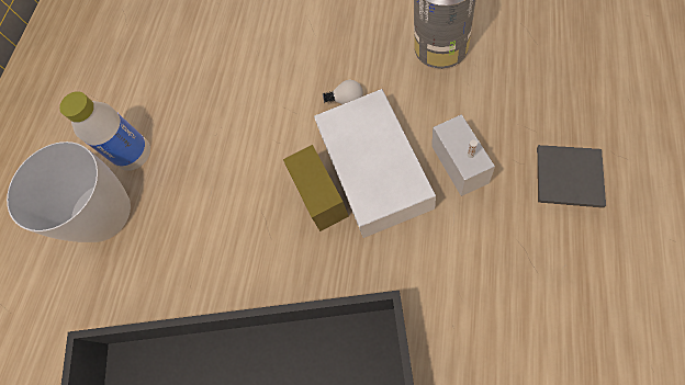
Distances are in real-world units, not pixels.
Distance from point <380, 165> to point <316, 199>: 7.6 cm
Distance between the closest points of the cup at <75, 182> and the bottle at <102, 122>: 0.8 cm
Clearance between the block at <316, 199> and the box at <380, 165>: 0.5 cm
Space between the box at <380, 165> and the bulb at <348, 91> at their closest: 1.1 cm
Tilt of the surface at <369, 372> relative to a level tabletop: 0 degrees
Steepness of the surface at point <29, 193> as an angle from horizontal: 86 degrees
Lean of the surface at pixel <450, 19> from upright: 0 degrees
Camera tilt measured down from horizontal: 68 degrees
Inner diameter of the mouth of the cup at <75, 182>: 9.6 cm
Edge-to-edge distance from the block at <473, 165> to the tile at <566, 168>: 5.0 cm
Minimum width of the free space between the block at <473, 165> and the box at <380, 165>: 2.9 cm
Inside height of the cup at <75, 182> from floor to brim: 8.8 cm
